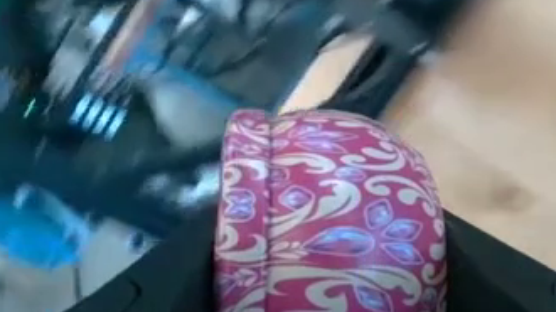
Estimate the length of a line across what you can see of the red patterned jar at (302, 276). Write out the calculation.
Real size ≈ 3.7 cm
Edges: (216, 276), (445, 276)
Size in the image = 445 - 216 = 229 px
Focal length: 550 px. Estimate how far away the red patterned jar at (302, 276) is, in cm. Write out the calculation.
Distance = focal length × real size / size in the image = 550 × 3.7 / 229 = 8.9 cm
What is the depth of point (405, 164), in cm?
9.6
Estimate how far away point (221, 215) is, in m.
0.09
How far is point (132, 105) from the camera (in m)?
1.97
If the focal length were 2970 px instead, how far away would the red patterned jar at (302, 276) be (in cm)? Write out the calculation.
Distance = focal length × real size / size in the image = 2970 × 3.7 / 229 = 48.0 cm
